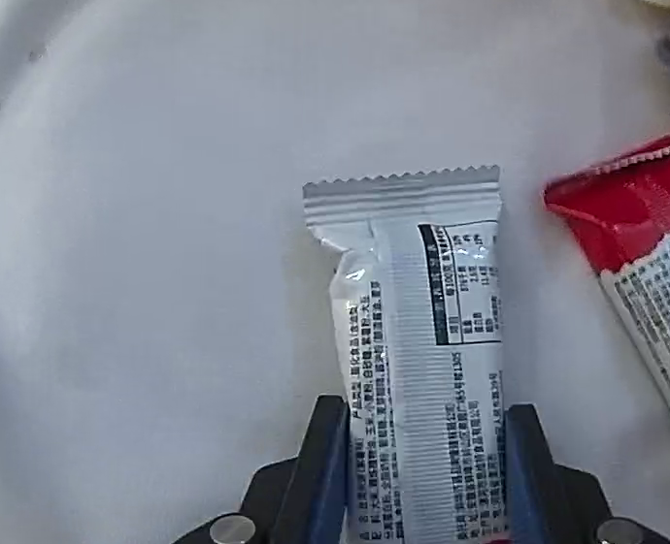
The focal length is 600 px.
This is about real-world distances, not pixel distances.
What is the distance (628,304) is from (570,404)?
26 millimetres

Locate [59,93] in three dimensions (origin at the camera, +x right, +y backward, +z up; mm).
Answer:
(-73, -141, 46)

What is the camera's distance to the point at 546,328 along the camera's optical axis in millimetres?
128

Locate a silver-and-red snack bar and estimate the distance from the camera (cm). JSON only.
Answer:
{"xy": [416, 385], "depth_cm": 10.8}

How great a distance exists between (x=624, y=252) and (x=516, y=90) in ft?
0.159

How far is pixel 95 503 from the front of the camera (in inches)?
4.60

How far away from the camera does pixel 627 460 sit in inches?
4.73

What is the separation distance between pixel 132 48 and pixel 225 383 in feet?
0.286

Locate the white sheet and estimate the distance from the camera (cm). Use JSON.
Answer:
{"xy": [32, 133], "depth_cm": 14.0}

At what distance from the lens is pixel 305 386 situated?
0.417 ft

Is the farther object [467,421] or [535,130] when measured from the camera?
[535,130]

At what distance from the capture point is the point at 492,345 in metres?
0.111

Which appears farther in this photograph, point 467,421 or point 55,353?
point 55,353

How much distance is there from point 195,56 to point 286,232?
0.168 feet

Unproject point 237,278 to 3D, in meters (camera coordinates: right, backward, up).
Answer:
(-0.022, -0.133, -0.001)

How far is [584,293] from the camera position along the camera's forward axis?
0.129 m

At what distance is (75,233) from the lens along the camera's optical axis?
0.135 meters

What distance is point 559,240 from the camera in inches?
5.21
